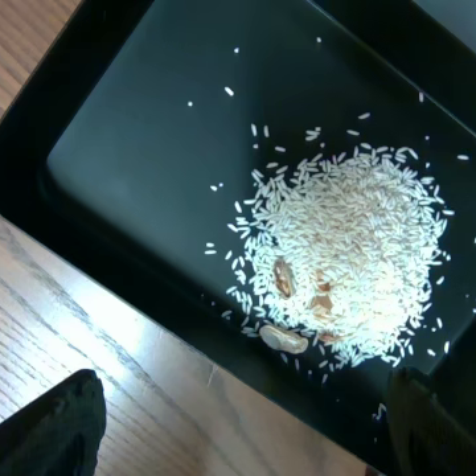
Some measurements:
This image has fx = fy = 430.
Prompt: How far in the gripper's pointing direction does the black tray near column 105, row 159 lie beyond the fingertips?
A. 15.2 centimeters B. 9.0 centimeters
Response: A

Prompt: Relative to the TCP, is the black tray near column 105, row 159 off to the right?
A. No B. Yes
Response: A

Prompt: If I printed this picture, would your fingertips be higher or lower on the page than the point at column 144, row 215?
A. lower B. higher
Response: A

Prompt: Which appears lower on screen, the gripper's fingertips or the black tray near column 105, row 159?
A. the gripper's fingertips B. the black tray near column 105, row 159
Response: A

